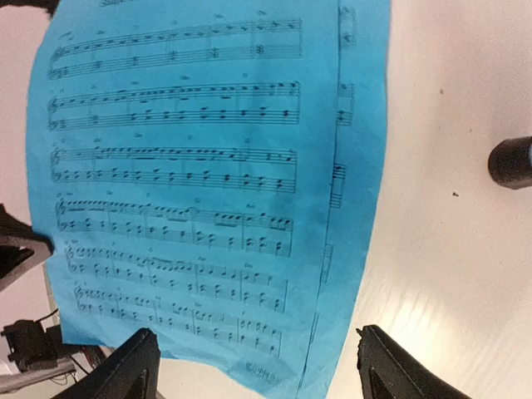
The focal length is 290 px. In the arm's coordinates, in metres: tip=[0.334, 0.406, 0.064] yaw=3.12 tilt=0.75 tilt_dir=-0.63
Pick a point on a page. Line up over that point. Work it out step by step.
Page: at (181, 118)
Where the gripper would land: (336, 286)
Gap right in the picture ≈ -0.072 m
Gap up in the picture ≈ 0.094 m
Picture right, in the arm's axes = (cos(yaw), sin(yaw)) = (cos(3.12), sin(3.12)) = (-1.000, 0.022)
Picture up, in the arm's axes = (-sin(yaw), cos(yaw)) = (-0.022, -1.000)
Move = gap right * picture right + gap up * picture up = -0.072 * (-1.000, 0.022) + 0.094 * (-0.022, -1.000) = (0.070, -0.096) m
New position = tip + move = (0.334, 0.406) + (0.070, -0.096) = (0.404, 0.310) m
Length of the move = sqrt(0.070^2 + (-0.096)^2) = 0.119 m
Already lined up (within 0.02 m)? 0.119 >= 0.02, so no
